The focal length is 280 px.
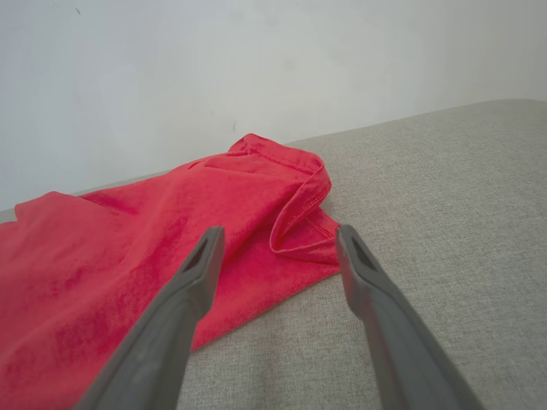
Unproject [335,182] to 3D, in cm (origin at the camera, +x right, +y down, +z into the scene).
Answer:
(6.1, -2.2, 27.1)

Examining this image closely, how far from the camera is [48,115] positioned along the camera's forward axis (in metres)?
0.590

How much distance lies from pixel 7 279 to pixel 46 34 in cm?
50.8

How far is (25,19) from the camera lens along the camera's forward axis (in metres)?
0.506

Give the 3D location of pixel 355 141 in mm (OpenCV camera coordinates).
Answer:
(105, -80, 355)

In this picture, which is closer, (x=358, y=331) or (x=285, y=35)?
(x=358, y=331)

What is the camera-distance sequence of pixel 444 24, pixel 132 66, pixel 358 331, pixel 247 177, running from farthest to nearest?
pixel 132 66, pixel 444 24, pixel 247 177, pixel 358 331

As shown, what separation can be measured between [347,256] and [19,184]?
33.31 inches

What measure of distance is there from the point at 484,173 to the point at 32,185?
863 mm

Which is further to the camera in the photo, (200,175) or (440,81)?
(440,81)

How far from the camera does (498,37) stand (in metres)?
0.471

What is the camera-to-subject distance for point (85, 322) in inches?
6.84

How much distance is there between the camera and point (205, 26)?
1.634ft

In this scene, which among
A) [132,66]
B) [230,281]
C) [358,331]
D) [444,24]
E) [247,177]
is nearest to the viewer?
[358,331]

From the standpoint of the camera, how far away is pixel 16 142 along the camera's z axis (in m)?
0.621

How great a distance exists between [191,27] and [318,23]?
0.702ft

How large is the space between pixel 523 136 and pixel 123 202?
394 mm

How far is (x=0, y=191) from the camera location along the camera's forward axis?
2.242ft

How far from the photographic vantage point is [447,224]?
0.632 ft

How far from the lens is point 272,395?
0.440ft

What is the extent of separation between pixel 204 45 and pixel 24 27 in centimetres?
31.9

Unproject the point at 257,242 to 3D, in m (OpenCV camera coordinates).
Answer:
(-0.011, 0.027, 0.203)

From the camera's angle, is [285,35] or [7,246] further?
[285,35]
